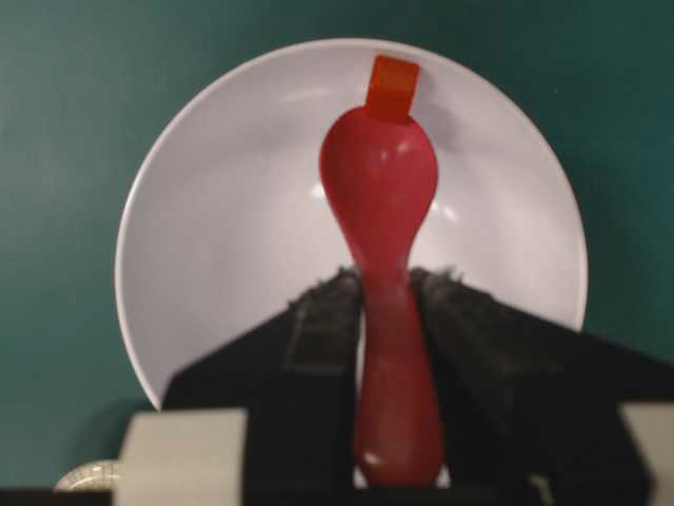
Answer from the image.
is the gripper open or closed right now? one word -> Closed
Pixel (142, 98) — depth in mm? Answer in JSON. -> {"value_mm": 298}
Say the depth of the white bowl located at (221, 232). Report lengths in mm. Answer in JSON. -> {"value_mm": 269}
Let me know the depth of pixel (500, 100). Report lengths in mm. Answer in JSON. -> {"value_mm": 227}
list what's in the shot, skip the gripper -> white bowl, red spoon, small orange block, part of a round metallic-looking item, green surface
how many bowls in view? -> just one
